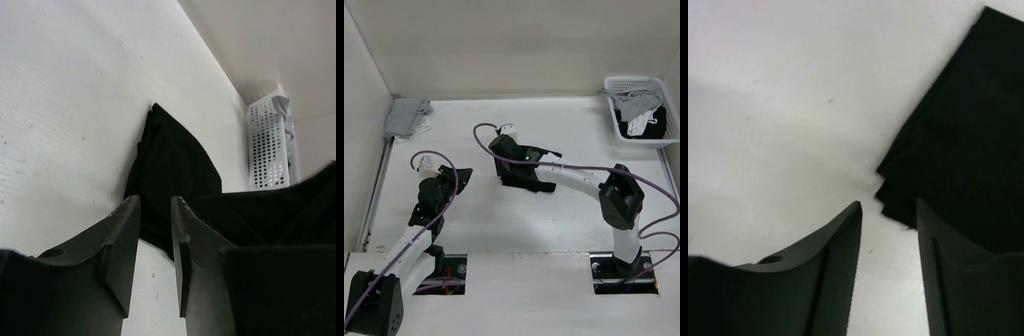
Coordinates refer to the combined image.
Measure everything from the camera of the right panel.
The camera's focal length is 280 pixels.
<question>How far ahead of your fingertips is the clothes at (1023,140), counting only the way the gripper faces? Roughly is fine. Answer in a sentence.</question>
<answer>The gripper's remaining advance to be level with the clothes at (1023,140) is 8 centimetres.</answer>
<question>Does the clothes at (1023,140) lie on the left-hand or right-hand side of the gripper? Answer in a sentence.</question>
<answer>Aligning the TCP with the clothes at (1023,140) requires a shift to the right.</answer>
